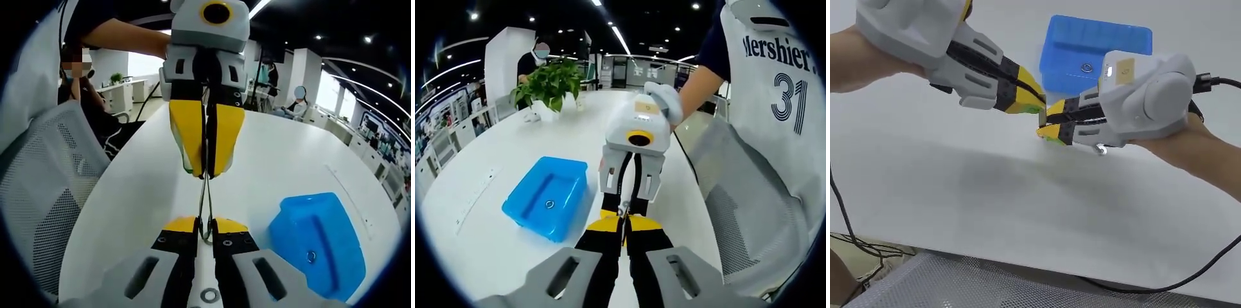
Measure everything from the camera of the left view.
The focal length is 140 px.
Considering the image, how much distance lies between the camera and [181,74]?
9.1cm

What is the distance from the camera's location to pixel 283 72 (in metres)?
3.217

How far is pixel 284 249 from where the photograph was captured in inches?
4.21

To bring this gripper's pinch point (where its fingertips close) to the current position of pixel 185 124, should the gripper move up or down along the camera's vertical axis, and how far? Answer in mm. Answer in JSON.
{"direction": "up", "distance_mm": 83}

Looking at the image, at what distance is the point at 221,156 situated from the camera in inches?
3.43

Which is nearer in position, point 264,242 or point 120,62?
point 264,242

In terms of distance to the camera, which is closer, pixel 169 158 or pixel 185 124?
pixel 185 124

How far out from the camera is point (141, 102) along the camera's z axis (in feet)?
11.823

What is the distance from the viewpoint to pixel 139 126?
85.3 centimetres

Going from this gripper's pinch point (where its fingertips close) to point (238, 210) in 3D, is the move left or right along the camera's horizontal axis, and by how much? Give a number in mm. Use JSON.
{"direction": "right", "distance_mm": 42}

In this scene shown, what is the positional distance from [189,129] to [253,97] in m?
2.051

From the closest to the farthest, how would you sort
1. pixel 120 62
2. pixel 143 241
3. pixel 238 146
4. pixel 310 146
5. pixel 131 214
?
pixel 143 241 < pixel 131 214 < pixel 238 146 < pixel 310 146 < pixel 120 62

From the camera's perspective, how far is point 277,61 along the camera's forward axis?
1.234m

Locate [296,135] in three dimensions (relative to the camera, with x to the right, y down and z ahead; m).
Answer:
(0.374, -0.092, 0.468)

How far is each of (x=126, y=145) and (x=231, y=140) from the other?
0.290 m

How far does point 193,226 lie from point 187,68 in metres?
0.121

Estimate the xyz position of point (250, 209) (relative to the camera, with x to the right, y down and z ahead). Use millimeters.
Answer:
(65, 76, 181)

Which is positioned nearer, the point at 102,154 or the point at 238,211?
the point at 238,211

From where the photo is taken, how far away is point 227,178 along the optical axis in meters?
0.233

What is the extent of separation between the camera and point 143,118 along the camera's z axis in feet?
8.070

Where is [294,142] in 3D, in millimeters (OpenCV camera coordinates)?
(302, -50, 396)

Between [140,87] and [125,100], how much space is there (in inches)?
37.19

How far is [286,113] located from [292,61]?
308.8 cm

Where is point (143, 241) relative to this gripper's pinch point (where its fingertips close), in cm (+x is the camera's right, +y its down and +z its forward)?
(-7.7, 3.7, 0.0)

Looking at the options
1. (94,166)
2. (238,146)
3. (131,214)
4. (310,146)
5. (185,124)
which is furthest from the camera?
(310,146)

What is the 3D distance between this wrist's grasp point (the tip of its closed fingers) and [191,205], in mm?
60

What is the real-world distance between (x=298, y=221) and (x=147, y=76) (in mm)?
4908
